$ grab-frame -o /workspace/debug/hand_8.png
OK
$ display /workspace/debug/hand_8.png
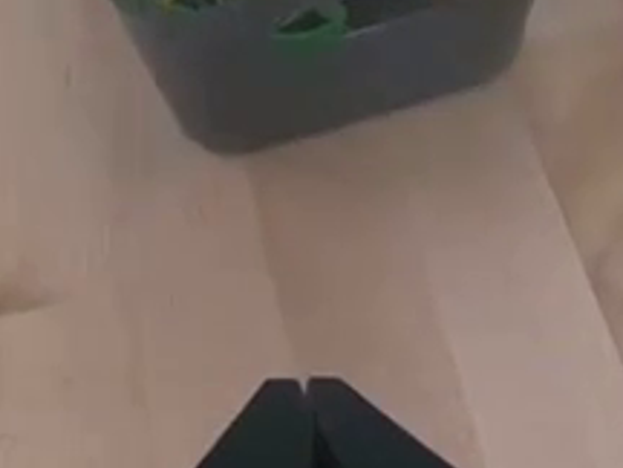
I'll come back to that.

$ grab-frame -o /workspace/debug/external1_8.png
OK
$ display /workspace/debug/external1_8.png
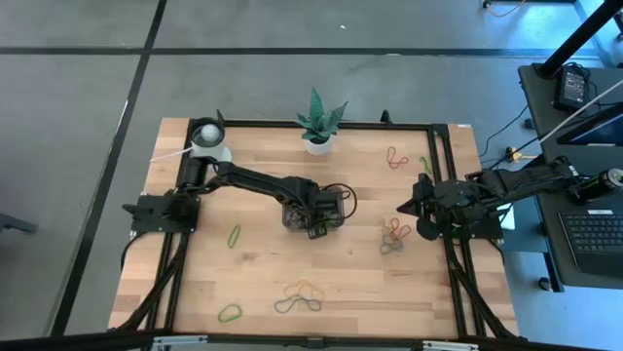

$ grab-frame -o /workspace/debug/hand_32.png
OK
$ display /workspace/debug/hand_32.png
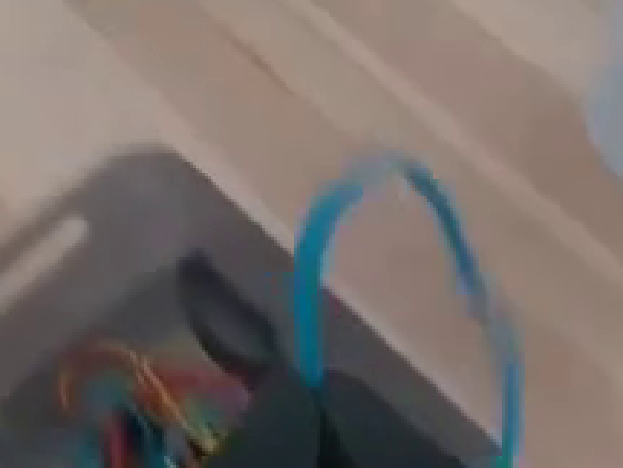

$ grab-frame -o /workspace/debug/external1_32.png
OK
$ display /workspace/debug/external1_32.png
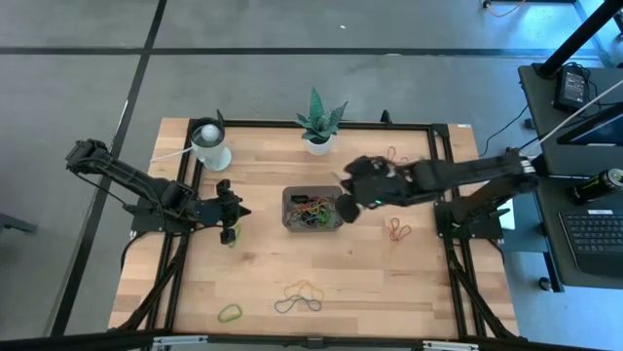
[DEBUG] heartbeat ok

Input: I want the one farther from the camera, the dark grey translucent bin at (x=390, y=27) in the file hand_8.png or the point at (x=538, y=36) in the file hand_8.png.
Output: the point at (x=538, y=36) in the file hand_8.png
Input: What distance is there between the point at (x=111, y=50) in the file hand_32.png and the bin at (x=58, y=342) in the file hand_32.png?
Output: ~165 mm
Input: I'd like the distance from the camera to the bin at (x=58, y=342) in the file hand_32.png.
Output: ~398 mm
